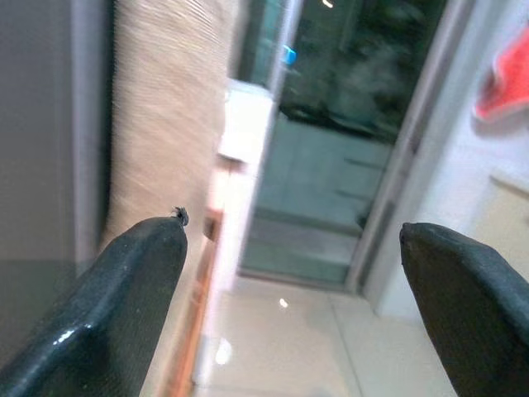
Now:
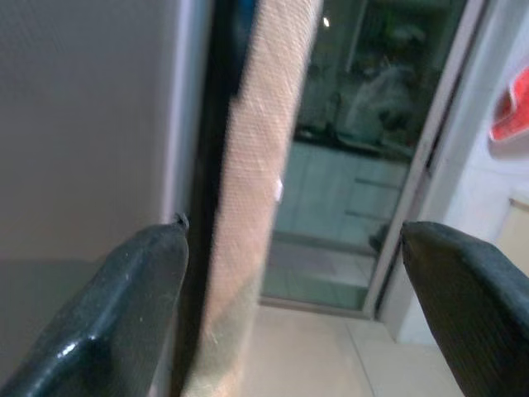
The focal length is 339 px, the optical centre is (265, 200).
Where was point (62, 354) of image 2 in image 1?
on the gripper
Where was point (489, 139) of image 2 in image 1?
[474, 117]
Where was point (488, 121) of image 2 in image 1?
[473, 99]
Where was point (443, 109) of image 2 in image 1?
[432, 90]
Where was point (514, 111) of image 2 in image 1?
[498, 88]
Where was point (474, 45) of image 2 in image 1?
[463, 26]
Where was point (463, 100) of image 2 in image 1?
[451, 81]
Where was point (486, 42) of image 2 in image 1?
[475, 24]
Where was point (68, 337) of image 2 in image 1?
on the gripper
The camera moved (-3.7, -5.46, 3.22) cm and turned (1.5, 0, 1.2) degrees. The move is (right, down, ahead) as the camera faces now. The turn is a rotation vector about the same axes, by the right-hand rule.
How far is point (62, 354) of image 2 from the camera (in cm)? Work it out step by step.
Same point in image 1: it moves with the camera, so can't triangulate
Depth ≈ 5.5 cm
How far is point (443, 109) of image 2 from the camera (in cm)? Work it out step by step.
Same point in image 1: (432, 90)
Lens distortion: small
Without the rotation = (432, 90) rotated by (-1.5, 0, -1.2) degrees = (428, 96)
Parallax in x = 428 − 443 = -15 px
Pixels from centre = 428 − 265 = 163 px
Depth = (focal length × move right − pixels from centre × move ahead) ÷ parallax = (339 × (-3.7) − 163 × 3.22) ÷ (-15) = (-1254.3 − 524.86) ÷ (-15) = -1779.16 ÷ (-15) = 118.6 cm
